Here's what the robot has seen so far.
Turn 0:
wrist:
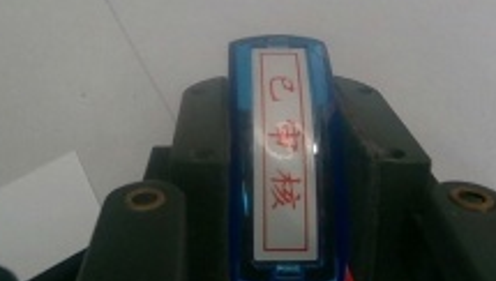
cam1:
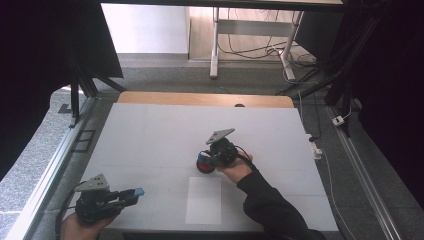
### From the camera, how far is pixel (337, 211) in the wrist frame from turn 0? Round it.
9 cm

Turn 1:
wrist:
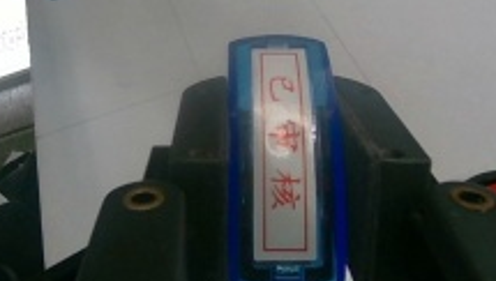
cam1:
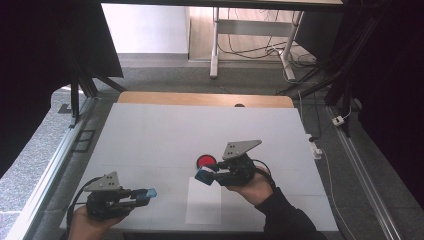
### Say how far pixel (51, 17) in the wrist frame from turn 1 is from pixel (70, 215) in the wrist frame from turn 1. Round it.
17 cm

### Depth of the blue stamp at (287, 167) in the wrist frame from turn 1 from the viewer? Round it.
9 cm

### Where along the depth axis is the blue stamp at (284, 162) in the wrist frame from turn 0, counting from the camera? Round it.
9 cm

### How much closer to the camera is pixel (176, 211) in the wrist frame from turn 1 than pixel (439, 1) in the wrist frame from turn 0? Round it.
12 cm

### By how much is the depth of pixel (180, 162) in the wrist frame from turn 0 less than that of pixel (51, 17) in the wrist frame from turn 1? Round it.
29 cm

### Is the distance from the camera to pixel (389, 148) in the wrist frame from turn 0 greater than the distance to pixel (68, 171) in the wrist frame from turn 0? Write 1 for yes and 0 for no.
0

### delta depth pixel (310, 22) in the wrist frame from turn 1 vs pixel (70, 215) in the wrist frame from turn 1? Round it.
6 cm

